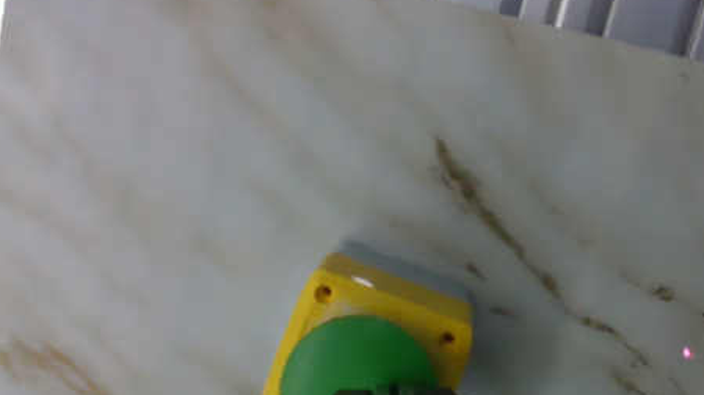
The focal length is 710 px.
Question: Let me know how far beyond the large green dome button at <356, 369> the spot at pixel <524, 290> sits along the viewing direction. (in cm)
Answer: 8.0

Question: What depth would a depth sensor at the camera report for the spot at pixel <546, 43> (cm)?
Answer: 32.4

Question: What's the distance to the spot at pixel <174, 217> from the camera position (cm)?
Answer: 35.9

